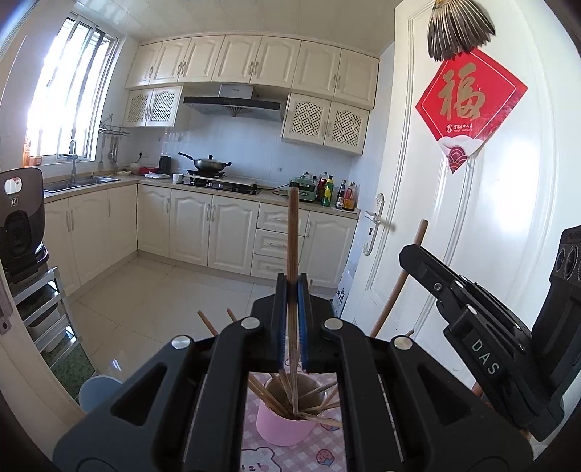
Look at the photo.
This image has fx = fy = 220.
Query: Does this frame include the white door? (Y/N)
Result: Y
